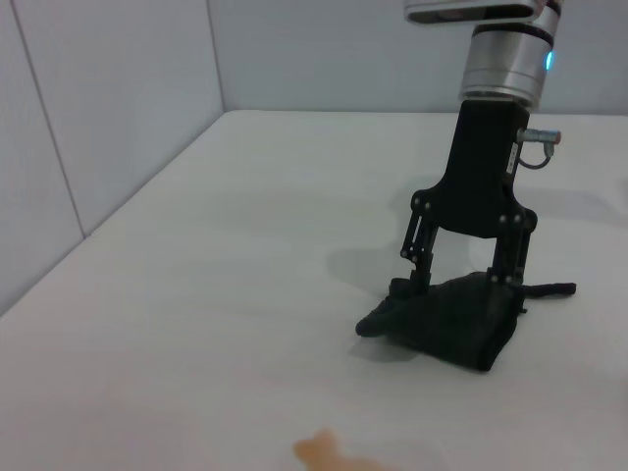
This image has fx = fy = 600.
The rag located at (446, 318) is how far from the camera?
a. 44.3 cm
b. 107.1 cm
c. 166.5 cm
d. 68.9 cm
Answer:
a
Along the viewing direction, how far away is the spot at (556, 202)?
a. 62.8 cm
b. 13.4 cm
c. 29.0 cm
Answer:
a
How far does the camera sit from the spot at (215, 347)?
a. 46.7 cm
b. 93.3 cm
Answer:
a
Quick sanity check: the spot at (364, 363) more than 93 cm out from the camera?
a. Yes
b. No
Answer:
b
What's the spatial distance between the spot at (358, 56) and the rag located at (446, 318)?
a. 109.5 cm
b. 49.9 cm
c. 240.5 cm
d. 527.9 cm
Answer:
b
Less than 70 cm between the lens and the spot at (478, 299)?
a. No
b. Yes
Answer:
b
